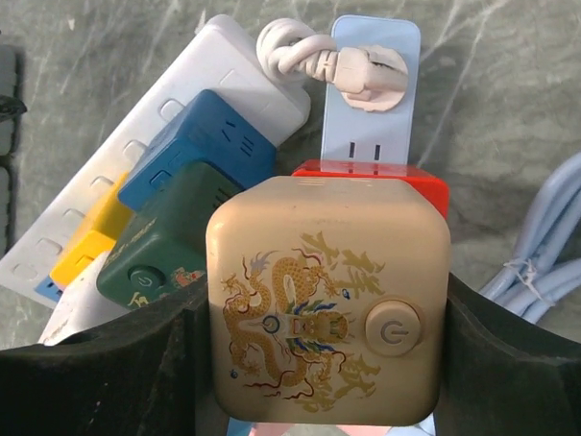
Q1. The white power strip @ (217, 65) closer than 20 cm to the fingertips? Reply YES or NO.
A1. YES.

